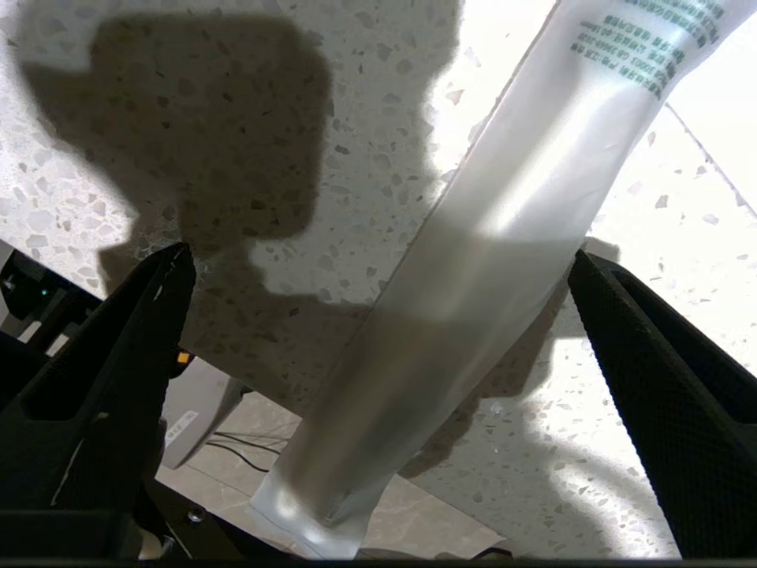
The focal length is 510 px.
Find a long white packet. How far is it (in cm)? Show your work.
Pixel: (485, 263)
Edges: (436, 207), (551, 290)
Span in pixels = sqrt((551 - 436)^2 + (290 - 207)^2) = 142 px
True span ≈ 3.6 cm
Depth = focal length * true span / span in pixels = 510 * 3.6 / 142 = 12.9 cm
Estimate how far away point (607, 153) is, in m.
0.107
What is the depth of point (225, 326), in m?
0.142
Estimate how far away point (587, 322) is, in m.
0.123
